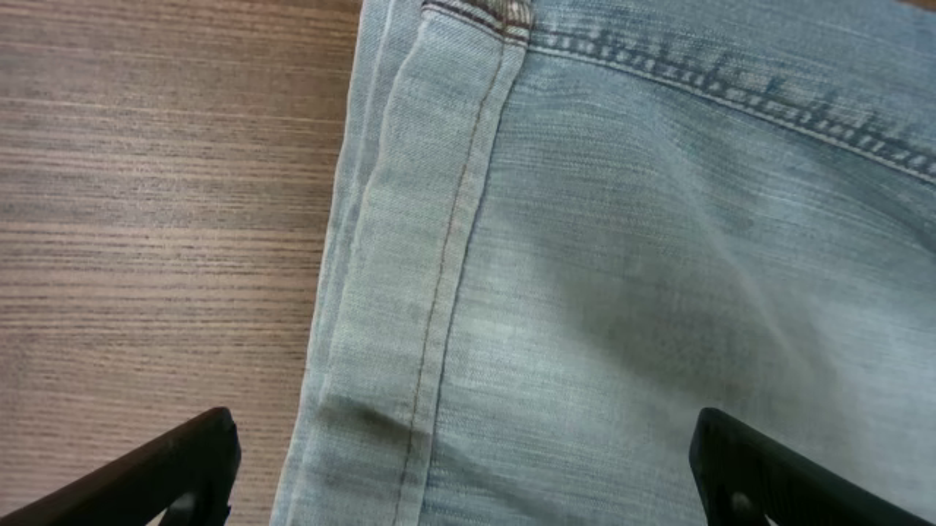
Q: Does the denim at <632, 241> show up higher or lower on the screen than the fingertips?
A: In the camera image, the denim at <632, 241> appears higher than the fingertips.
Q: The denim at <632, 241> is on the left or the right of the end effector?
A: Right, I think.
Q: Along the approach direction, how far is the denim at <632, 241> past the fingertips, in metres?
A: 0.077 m.
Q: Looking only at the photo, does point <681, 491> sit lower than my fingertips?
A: Yes.
